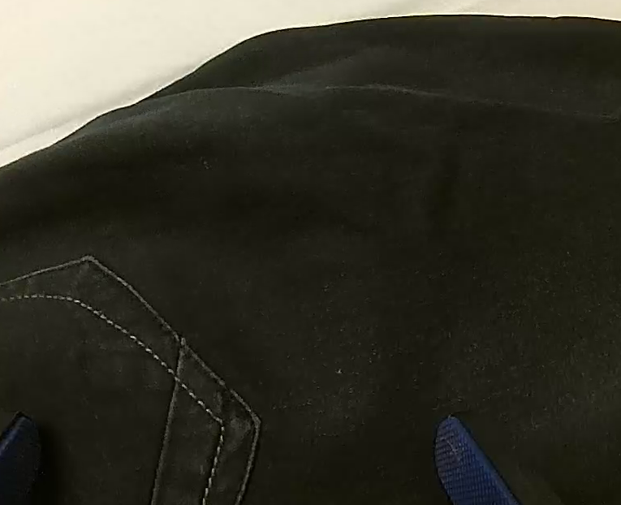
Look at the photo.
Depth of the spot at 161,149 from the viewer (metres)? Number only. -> 0.143
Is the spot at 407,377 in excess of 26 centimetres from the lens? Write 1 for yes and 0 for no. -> 0
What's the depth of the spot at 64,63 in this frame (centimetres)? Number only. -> 24.9
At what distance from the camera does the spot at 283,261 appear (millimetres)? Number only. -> 131
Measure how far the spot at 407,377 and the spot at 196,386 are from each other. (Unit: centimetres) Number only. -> 5.0
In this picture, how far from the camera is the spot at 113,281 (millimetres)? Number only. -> 126
